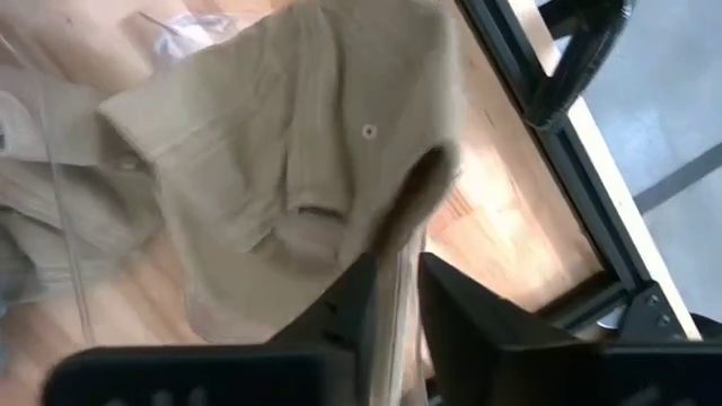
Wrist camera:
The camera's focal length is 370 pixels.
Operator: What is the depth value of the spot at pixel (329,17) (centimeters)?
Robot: Around 19.8 cm
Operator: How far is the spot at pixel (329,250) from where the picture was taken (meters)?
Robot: Around 0.224 m
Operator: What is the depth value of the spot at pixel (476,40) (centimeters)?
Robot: Around 23.2 cm
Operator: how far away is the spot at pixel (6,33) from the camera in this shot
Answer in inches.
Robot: Around 8.3 in
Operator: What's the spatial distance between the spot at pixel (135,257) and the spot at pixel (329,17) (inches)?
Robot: Around 7.9 in
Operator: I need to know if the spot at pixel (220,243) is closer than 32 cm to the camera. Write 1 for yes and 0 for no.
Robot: 1
